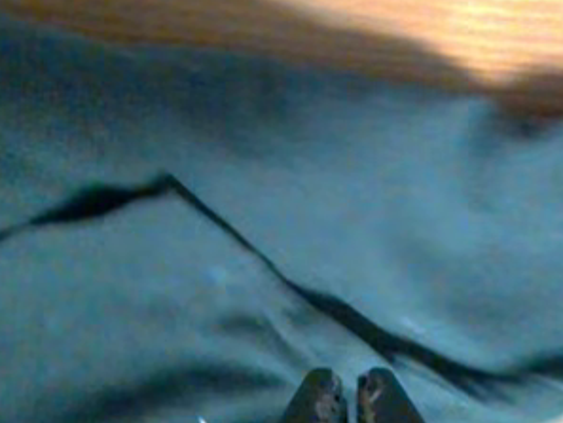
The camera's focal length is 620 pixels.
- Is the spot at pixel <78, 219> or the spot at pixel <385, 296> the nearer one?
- The spot at pixel <78, 219>.
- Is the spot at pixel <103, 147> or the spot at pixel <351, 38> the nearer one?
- The spot at pixel <103, 147>.
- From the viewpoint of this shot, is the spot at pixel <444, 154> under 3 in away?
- No.
